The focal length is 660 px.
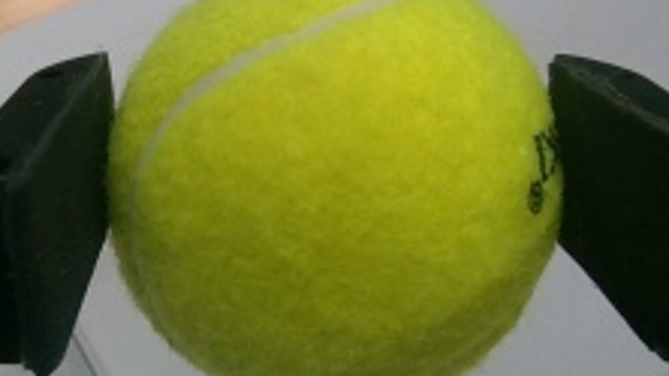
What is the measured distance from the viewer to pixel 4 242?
0.222 feet

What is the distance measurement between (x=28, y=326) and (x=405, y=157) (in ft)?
0.151

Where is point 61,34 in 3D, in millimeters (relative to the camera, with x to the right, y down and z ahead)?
(-135, -76, 310)

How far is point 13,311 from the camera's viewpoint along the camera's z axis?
0.071 metres

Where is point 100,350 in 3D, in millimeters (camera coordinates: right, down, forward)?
(-85, 59, 234)

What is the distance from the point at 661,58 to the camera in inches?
13.72

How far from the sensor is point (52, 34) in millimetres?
309

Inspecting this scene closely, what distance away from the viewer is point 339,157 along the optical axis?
0.066m

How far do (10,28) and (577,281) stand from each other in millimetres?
306

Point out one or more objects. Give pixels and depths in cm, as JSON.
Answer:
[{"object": "tennis ball", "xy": [339, 184], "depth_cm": 6.6}]

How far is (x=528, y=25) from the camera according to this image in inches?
13.73

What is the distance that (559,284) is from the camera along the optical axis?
274 mm

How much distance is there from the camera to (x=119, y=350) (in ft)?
0.772
